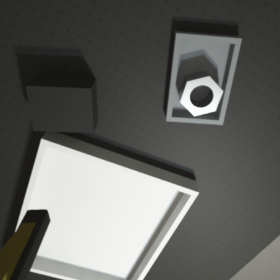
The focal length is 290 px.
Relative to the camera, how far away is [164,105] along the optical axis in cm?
32.1

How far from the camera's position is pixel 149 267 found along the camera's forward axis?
0.421 metres

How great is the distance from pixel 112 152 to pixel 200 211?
151 mm

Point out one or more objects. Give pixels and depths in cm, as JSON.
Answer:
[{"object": "tray", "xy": [197, 60], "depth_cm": 29.2}, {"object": "nut", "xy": [205, 102], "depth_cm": 30.2}]

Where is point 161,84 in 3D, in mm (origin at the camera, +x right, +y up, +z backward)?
(23, 59, -309)

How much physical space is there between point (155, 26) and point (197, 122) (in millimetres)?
109

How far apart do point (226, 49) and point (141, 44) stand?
0.281ft

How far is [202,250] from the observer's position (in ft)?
1.425

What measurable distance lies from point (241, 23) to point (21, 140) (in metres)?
0.274

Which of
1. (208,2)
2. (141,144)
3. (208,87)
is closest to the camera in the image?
(208,2)

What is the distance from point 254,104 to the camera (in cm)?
31.7

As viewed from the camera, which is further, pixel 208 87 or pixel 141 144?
pixel 141 144

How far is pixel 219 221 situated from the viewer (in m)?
0.405

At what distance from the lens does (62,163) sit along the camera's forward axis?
35.9 centimetres

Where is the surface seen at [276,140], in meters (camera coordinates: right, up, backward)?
(0.163, 0.000, -0.338)

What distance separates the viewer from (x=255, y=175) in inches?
14.36

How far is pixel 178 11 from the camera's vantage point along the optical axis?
10.77 inches
